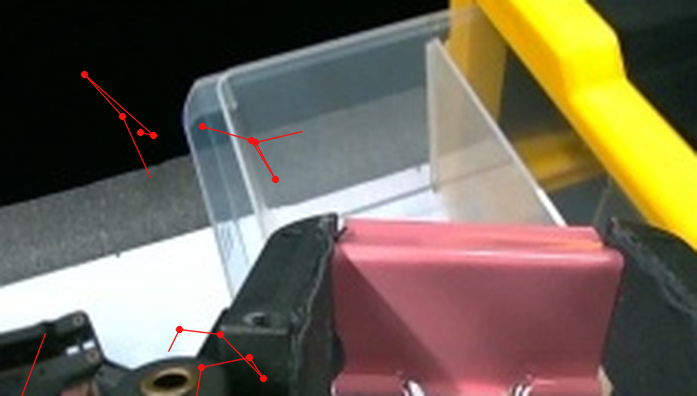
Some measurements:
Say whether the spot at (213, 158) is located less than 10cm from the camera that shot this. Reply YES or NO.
NO.
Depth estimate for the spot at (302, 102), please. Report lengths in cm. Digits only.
20.9
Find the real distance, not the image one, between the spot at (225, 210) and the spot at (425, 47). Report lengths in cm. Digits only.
7.9
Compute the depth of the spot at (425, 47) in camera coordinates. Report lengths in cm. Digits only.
20.9
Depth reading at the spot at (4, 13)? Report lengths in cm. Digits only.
101.1
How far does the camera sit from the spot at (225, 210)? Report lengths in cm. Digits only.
19.1
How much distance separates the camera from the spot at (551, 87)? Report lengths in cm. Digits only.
17.1
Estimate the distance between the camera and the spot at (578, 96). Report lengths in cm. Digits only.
16.2
